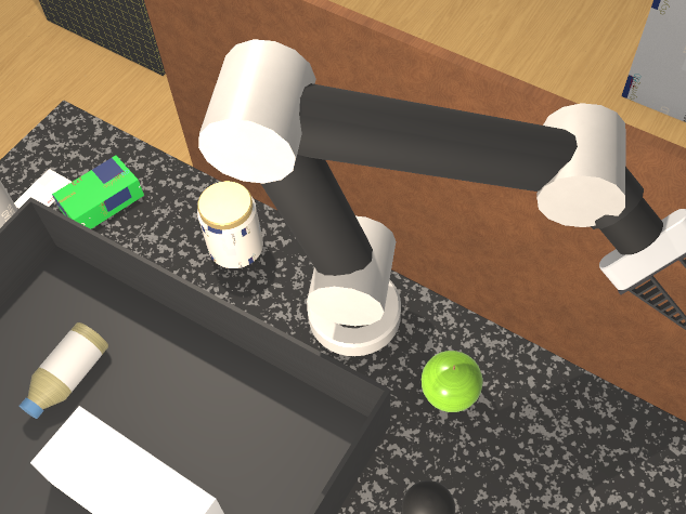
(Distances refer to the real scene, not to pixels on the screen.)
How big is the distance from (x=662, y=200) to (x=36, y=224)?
912 mm

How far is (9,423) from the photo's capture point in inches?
47.25

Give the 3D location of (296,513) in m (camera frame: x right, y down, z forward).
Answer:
(-0.060, 0.330, 1.119)

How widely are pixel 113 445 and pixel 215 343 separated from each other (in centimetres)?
22.4

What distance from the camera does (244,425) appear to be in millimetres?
1185

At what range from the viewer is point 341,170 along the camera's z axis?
5.473 feet

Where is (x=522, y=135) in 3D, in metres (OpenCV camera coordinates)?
(0.205, -0.138, 0.994)

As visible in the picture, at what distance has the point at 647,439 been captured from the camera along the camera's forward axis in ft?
3.794

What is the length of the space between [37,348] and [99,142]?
15.37 inches

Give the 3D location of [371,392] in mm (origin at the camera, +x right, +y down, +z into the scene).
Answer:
(36, 172, 1107)

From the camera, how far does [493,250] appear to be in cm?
158.1

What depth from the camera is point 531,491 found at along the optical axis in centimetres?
112.5

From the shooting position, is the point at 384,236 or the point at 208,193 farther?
the point at 208,193

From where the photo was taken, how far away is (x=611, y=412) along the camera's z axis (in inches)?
46.39

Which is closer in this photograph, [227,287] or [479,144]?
[479,144]

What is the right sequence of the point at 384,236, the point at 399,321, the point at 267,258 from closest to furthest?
the point at 384,236, the point at 399,321, the point at 267,258

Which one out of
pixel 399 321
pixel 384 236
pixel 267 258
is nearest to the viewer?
pixel 384 236

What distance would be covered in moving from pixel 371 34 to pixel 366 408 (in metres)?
0.566

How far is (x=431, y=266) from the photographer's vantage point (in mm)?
1752

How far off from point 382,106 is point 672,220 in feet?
1.329

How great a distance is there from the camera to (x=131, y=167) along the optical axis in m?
1.439

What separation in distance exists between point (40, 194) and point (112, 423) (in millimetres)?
435
